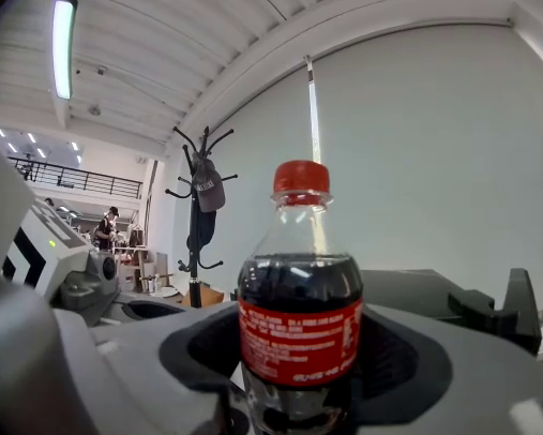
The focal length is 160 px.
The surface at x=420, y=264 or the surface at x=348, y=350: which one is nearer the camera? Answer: the surface at x=348, y=350
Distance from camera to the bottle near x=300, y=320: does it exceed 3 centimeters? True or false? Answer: true
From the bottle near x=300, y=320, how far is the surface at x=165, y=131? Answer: 330 centimeters
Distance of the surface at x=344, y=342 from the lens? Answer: 6 centimeters
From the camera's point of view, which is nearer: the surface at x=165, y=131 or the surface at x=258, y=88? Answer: the surface at x=258, y=88
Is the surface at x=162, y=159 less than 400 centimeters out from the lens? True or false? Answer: true
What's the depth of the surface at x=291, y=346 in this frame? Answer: 6 centimeters
